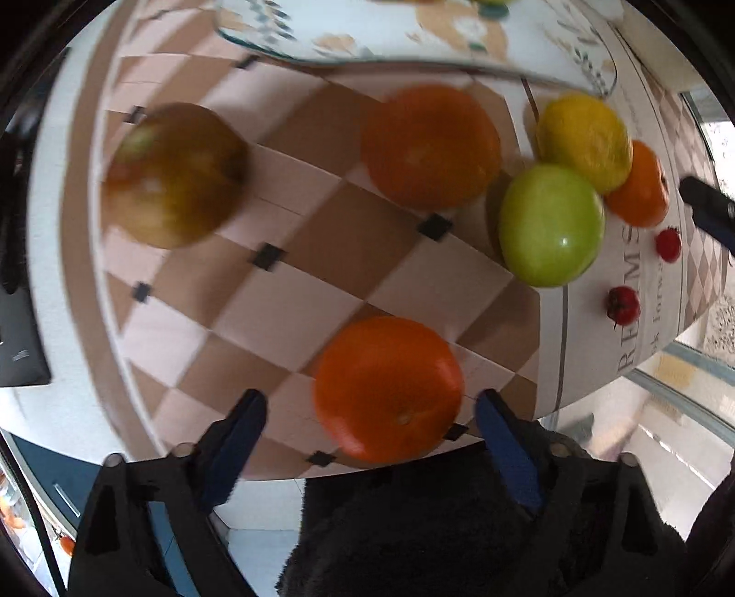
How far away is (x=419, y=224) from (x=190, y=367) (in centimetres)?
13.4

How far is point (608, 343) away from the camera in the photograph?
0.147 meters

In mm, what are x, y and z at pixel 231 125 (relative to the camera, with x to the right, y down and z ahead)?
(-66, -89, 101)

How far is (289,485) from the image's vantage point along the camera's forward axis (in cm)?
100.2

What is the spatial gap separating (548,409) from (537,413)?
11 millimetres

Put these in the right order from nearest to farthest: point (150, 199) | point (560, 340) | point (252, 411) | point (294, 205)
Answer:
point (150, 199) → point (252, 411) → point (294, 205) → point (560, 340)

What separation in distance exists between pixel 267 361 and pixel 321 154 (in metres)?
0.098

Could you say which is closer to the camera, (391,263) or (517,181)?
(517,181)

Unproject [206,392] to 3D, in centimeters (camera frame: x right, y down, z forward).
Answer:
(-8.5, 4.3, 12.7)

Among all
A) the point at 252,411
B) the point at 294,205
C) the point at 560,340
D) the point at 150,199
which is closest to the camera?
the point at 150,199

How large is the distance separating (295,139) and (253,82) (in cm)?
4.6

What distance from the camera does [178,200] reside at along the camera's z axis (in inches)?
2.94

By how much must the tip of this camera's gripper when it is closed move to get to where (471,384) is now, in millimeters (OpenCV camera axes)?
(55, 4, 8)

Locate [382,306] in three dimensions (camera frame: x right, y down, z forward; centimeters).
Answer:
(0.7, -0.2, 12.6)

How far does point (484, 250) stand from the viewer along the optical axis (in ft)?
0.410

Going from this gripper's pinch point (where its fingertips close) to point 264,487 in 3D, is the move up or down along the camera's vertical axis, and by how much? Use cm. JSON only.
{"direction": "down", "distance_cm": 74.3}

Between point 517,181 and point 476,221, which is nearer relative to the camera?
point 517,181

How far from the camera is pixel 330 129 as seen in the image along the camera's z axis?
0.352ft

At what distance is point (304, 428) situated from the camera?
5.32 inches

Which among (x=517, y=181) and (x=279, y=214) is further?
(x=279, y=214)

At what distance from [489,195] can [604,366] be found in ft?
0.505

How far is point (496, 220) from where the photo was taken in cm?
12.3

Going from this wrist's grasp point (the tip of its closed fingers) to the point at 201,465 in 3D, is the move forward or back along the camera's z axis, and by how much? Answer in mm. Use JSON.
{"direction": "back", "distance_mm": 72}

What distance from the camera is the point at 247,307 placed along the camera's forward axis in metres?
0.120

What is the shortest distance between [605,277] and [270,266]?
0.201m

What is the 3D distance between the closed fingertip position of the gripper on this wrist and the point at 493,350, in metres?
0.068

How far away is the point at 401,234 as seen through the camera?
0.395 ft
